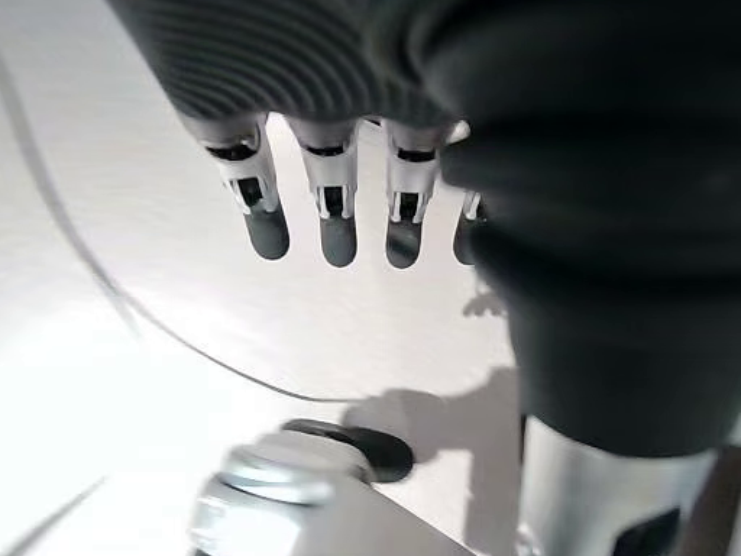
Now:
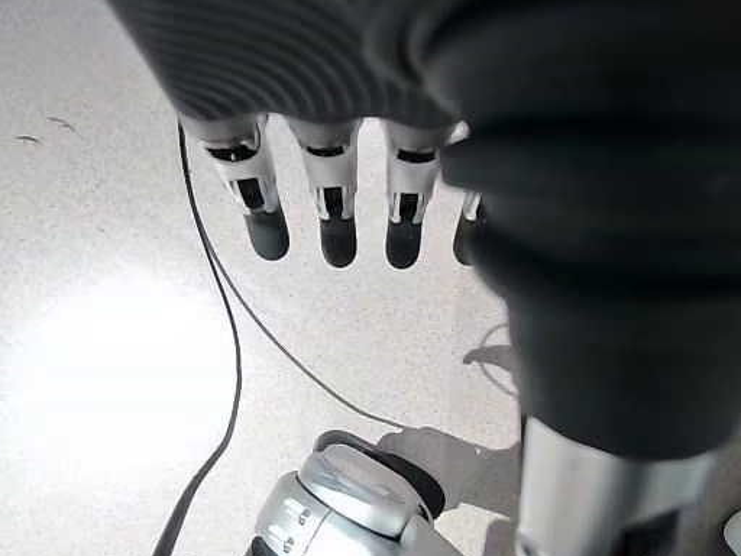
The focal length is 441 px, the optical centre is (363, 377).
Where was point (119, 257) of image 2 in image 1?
[11, 309]
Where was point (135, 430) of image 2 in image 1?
[84, 476]
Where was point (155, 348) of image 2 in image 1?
[78, 390]
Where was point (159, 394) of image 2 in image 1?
[97, 434]
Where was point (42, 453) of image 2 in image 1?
out of view
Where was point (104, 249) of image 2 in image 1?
out of view
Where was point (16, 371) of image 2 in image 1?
out of view
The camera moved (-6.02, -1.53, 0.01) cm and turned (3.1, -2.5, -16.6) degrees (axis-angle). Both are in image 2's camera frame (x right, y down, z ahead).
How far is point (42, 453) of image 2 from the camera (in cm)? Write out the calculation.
In image 1: out of view, so can't triangulate
Depth ~ 57.5 cm
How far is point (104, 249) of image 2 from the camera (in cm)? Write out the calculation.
In image 1: out of view, so can't triangulate
Depth ~ 60.7 cm
